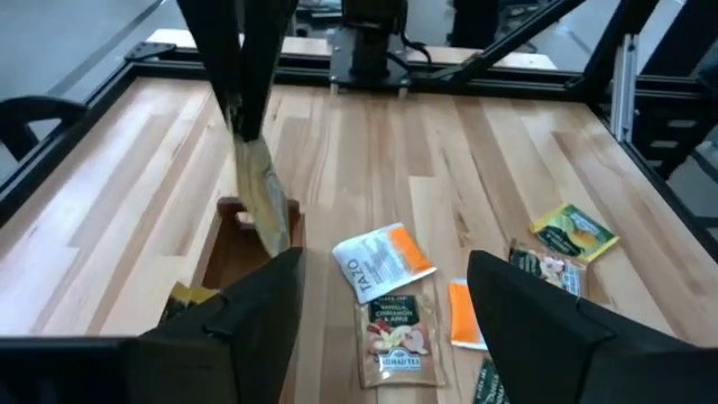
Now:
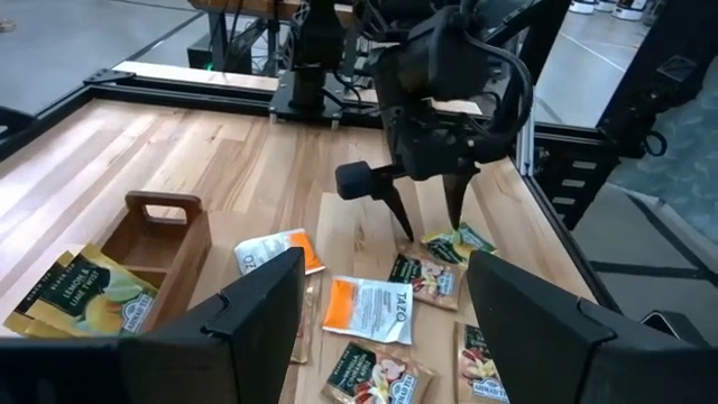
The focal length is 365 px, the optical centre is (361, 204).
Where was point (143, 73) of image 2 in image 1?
[183, 43]
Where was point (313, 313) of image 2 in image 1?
[435, 325]
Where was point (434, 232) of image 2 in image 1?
[542, 219]
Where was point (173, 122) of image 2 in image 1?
hidden
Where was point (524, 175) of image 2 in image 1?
[622, 142]
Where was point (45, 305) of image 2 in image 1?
hidden
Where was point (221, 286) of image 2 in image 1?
[329, 298]
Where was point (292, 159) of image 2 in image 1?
[366, 138]
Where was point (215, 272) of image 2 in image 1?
[319, 282]
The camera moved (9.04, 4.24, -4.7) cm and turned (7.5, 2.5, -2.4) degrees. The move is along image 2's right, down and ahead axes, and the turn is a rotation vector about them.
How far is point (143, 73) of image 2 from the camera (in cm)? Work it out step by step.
Match in image 1: (183, 43)
Lens distortion: small
Without the rotation = (183, 43) rotated by (-7.5, -2.5, 2.4) degrees = (178, 87)
Disparity in x = 178 - 143 = 35 px
Pixels from centre = 178 - 361 = -183 px
Depth = (focal length * move right - pixels from centre * move ahead) / disparity = (365 * 9.04 - (-183) * (-4.7)) / 35 = (3299.6 - 860.1) / 35 = 2439.5 / 35 = 69.7 cm
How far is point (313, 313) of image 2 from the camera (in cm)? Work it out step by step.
Match in image 1: (435, 325)
Lens distortion: small
Without the rotation = (435, 325) rotated by (-7.5, -2.5, 2.4) degrees = (416, 382)
Disparity in x = 416 - 313 = 103 px
Pixels from centre = 416 - 361 = 55 px
Depth = (focal length * move right - pixels from centre * move ahead) / disparity = (365 * 9.04 - 55 * (-4.7)) / 103 = (3299.6 - (-258.5)) / 103 = 3558.1 / 103 = 34.5 cm
